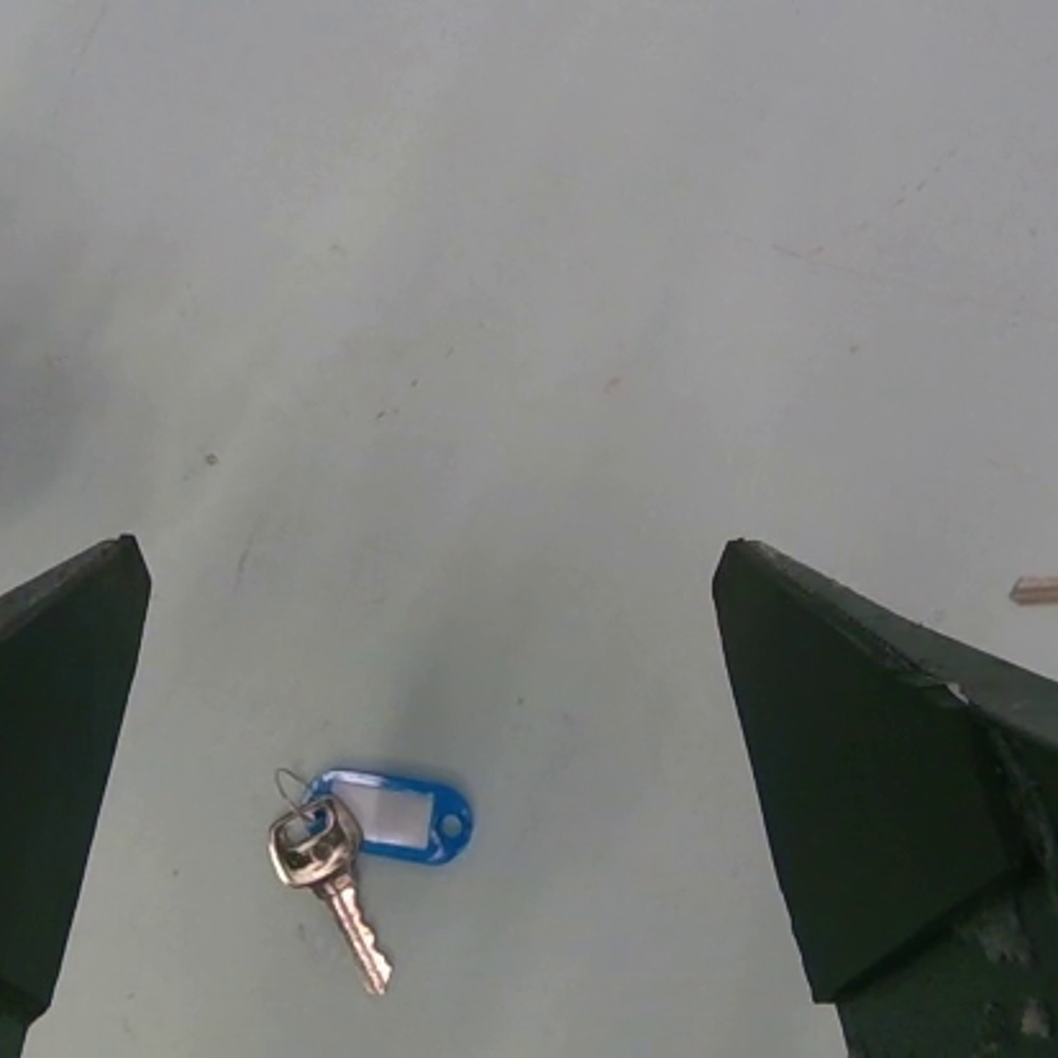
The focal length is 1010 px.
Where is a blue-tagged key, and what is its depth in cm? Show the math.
Pixel: (416, 821)
Edges: (383, 854), (396, 778)
Size in pixels = √((396 − 383)² + (854 − 778)²) = 77 px
Physical size ≈ 2.1 cm
Distance = focal length × physical size ÷ size in pixels = 1010 × 2.1 ÷ 77 = 27.5 cm
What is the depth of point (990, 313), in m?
0.325
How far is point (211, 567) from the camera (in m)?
0.318
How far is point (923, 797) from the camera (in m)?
0.087
